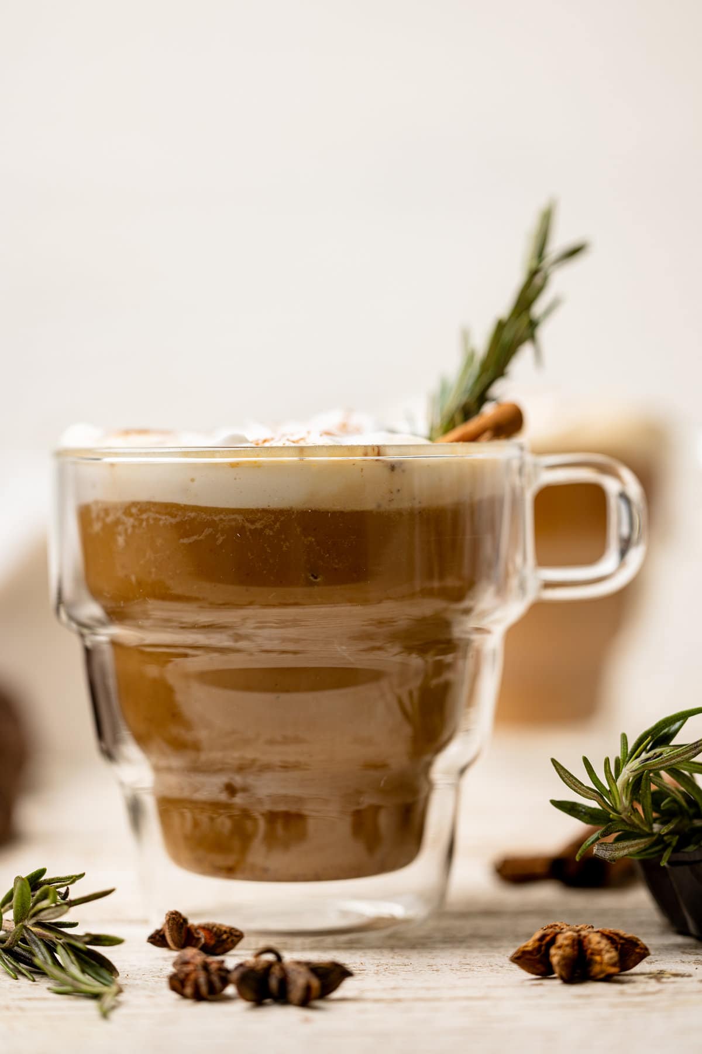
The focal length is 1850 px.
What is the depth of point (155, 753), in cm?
36.6
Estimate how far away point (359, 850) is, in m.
0.36
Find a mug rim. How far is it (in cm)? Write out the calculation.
Location: (293, 452)
Endpoints: (54, 457), (525, 448)
Span in the image = sqrt((525 - 54)^2 + (457 - 448)^2) = 471 px
True span ≈ 8.8 cm
Distance = focal length * true span / span in the image = 1850 * 8.8 / 471 = 34.6 cm
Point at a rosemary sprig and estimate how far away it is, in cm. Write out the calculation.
Location: (501, 336)
Endpoints: (434, 440), (551, 204)
Span in the image = sqrt((551 - 434)^2 + (440 - 204)^2) = 263 px
True span ≈ 5.6 cm
Distance = focal length * true span / span in the image = 1850 * 5.6 / 263 = 39.4 cm
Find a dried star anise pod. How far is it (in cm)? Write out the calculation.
Location: (579, 953)
Endpoints: (509, 957), (649, 952)
Span in the image = sqrt((649 - 509)^2 + (957 - 952)^2) = 140 px
True span ≈ 2.4 cm
Distance = focal length * true span / span in the image = 1850 * 2.4 / 140 = 31.7 cm
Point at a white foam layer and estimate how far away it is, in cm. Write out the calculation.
Location: (282, 468)
Endpoints: (61, 468), (509, 468)
Span in the image = 509 - 61 = 448 px
True span ≈ 8.3 cm
Distance = focal length * true span / span in the image = 1850 * 8.3 / 448 = 34.3 cm
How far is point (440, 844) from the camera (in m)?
0.38
